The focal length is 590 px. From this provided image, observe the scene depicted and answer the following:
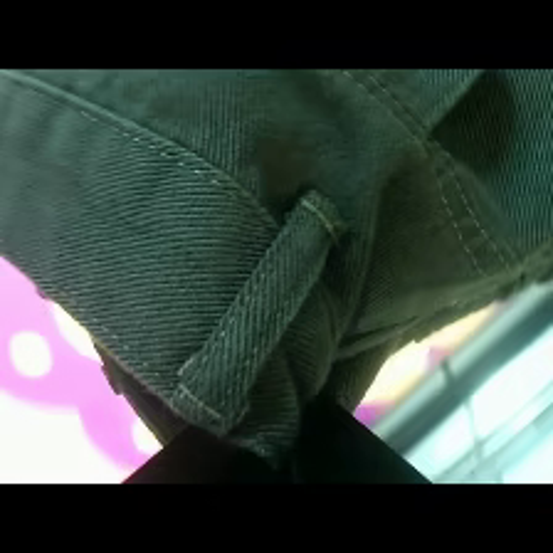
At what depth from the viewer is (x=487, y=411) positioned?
0.337m

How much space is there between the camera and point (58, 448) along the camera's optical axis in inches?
12.56

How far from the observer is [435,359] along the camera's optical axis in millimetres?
322

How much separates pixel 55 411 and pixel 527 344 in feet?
0.838

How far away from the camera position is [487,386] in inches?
13.05

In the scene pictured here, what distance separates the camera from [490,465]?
0.349 m

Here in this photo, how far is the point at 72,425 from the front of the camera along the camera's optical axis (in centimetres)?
31.5

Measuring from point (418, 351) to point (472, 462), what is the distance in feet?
0.279

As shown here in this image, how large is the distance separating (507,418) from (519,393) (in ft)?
0.054

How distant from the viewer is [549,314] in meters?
0.317

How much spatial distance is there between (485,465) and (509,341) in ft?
0.263

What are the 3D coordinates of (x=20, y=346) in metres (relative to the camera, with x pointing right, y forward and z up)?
(-0.118, 0.295, -0.030)

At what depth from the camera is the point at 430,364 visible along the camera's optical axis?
0.323 meters

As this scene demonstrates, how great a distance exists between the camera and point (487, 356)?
0.324m

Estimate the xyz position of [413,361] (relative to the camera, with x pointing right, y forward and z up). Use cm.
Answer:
(8.4, 32.1, -4.1)

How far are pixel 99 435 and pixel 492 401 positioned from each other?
0.218 m

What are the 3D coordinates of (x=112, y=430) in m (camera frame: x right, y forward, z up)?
(-0.078, 0.317, -0.078)

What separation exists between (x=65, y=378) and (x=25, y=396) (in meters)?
0.023
